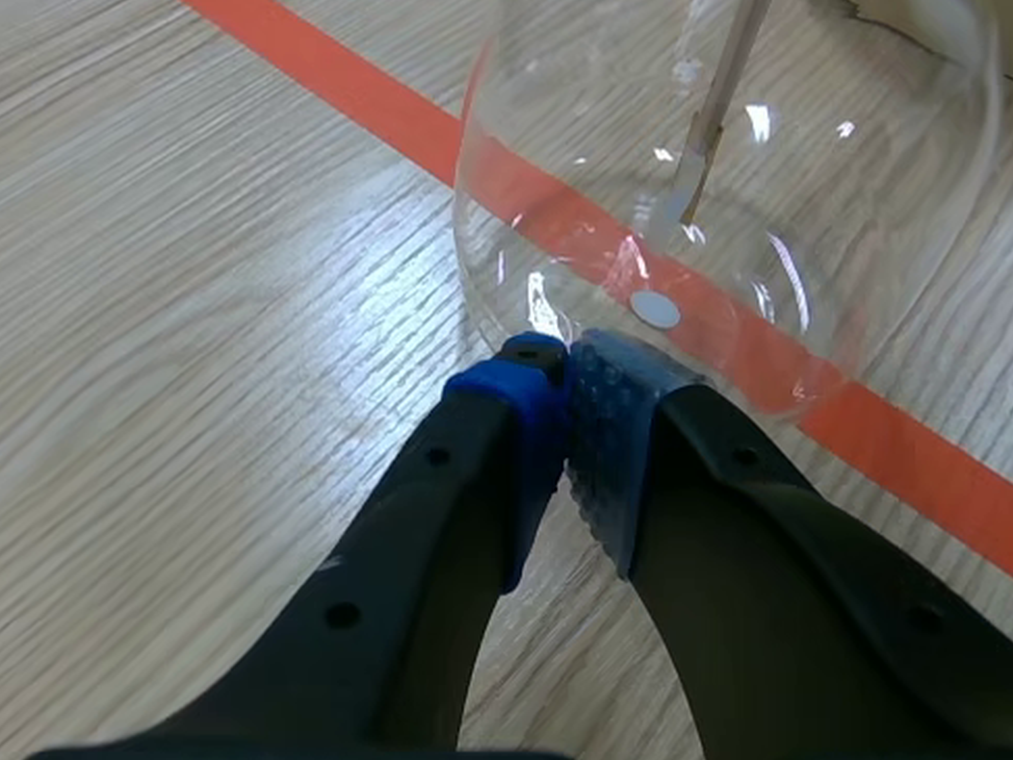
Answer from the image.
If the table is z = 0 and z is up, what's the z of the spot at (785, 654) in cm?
Around 6.4 cm.
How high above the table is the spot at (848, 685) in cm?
Around 7.4 cm.
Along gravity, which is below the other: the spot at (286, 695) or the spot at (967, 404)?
The spot at (967, 404).
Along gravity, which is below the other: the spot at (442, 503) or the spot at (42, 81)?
The spot at (42, 81).
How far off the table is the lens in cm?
Around 15.9 cm.
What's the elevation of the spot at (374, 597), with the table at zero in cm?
Around 7.4 cm.
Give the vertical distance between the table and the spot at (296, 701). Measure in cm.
Around 8.3 cm.
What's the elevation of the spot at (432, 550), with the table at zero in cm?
Around 7.0 cm.
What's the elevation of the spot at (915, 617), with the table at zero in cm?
Around 7.8 cm.
